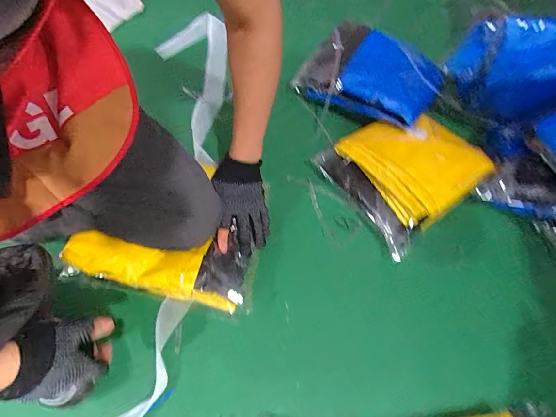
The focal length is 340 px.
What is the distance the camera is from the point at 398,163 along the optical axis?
0.656 metres

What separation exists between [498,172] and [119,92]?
0.683 m

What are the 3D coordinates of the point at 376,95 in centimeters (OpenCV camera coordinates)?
(20.0, -23.0, 69.8)

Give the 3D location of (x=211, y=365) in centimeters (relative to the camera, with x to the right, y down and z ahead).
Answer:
(-10.7, 25.3, 55.3)

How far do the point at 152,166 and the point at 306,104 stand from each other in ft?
1.417

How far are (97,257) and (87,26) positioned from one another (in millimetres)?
307

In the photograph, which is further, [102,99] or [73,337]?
[102,99]

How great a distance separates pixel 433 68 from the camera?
2.565 ft

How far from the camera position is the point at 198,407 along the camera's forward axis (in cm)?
52.2

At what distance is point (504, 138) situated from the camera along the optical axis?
694 mm

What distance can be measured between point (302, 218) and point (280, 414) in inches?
13.26

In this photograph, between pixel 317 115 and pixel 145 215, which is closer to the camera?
pixel 145 215

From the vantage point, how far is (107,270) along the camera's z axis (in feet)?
1.657

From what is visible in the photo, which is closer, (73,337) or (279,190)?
(73,337)

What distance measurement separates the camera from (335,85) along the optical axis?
72.2 centimetres

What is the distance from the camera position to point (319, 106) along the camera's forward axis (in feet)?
2.520

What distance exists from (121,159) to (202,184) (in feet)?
0.372

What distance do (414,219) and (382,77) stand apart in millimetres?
333

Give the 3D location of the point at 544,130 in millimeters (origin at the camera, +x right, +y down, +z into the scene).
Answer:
(463, -136, 595)

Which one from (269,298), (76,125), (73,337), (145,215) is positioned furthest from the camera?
(269,298)

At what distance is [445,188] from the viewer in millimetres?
647

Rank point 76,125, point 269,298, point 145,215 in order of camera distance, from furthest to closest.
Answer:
point 269,298
point 145,215
point 76,125

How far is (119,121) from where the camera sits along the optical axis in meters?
0.450
